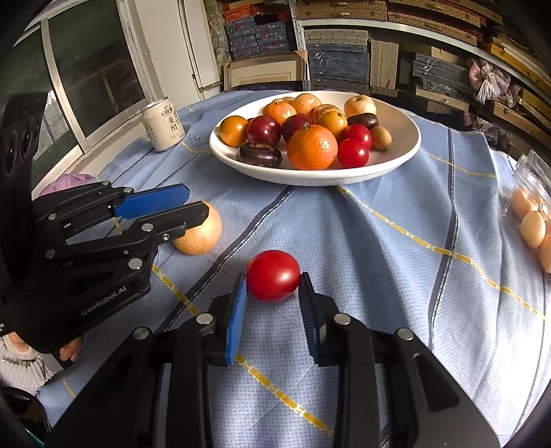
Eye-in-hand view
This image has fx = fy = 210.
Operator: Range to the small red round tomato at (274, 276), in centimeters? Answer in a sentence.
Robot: Seen from the camera, the small red round tomato at (274, 276) lies at a depth of 11.3 cm.
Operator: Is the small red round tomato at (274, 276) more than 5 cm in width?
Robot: no
